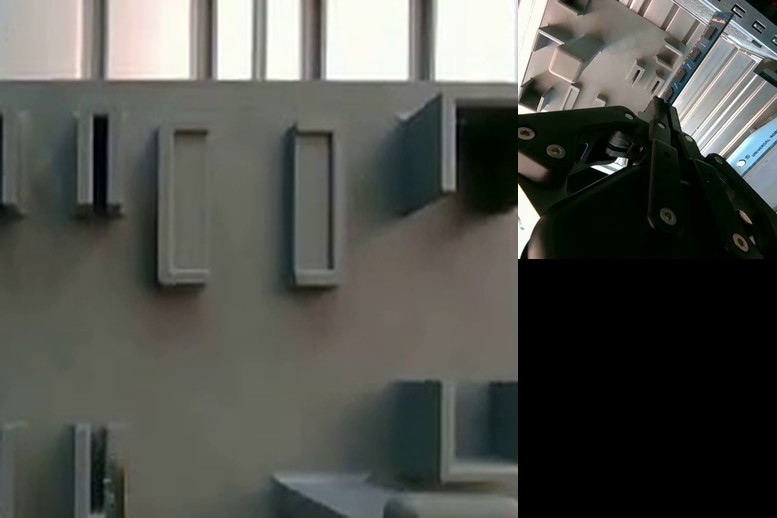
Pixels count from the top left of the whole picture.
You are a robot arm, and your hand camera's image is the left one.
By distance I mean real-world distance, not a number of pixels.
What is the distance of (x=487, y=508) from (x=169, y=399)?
15.0cm

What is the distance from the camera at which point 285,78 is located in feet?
1.28

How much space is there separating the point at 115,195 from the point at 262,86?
71 millimetres

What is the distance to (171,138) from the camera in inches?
14.33

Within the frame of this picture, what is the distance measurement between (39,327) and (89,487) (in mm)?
62

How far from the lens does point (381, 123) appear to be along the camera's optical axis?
1.279 ft

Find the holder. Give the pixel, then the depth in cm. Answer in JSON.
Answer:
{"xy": [259, 397], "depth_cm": 37.0}

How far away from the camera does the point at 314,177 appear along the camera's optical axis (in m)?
0.37

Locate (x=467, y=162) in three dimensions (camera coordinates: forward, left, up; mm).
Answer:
(394, -72, 33)

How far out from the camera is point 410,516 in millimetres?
236

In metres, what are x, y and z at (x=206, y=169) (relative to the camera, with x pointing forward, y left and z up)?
(0.369, 0.019, 0.031)

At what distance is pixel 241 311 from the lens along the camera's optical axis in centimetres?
37.2

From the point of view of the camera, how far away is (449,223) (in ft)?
1.28

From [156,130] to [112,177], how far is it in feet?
0.10

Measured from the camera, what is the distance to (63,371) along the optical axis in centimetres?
35.9
